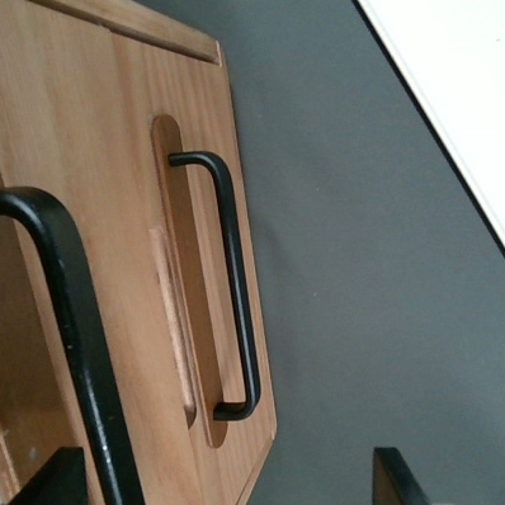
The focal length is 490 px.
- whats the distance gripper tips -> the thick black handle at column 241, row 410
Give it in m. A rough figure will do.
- Approximately 0.16 meters.
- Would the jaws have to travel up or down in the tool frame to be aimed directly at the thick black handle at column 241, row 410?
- Down.
